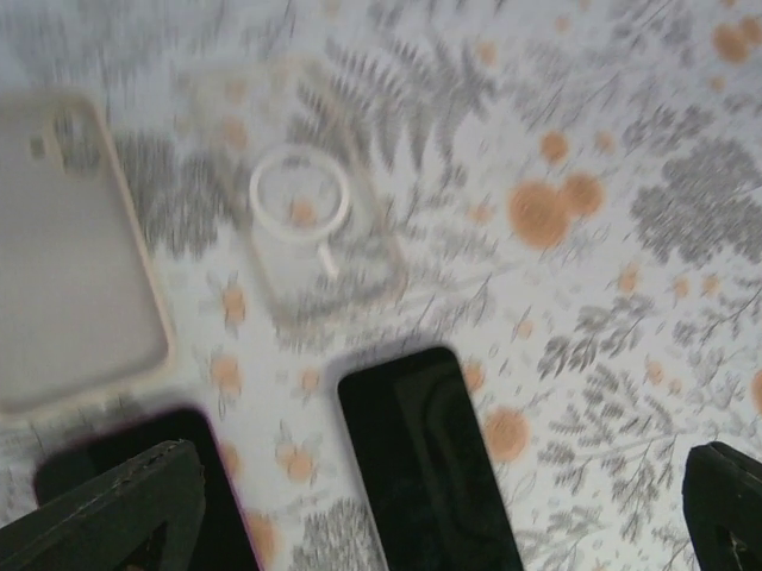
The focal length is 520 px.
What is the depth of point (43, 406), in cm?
22.7
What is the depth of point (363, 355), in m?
0.281
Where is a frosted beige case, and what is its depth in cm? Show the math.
Location: (41, 244)
Edge pixels: (4, 101), (84, 400)
Span in pixels = sqrt((84 - 4)**2 + (400 - 101)**2) = 310 px
Physical span ~ 15.2 cm
Distance = focal length * physical span / span in pixels = 520 * 15.2 / 310 = 25.5 cm
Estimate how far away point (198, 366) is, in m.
0.252
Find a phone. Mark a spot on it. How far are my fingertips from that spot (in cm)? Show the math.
Where the fingertips would meet: at (444, 470), depth ~ 9.5 cm
Phone: at (437, 508), depth ~ 26.8 cm
Ahead = object depth - fingertip depth = 26.8 - 9.5 = 17.3 cm
Right of the fingertips ~ 0.0 cm
Down from the fingertips ~ 8.3 cm
Total distance = sqrt(ahead**2 + right**2 + down**2) = sqrt(17.3**2 + 0.0**2 + 8.3**2) = 19.2 cm
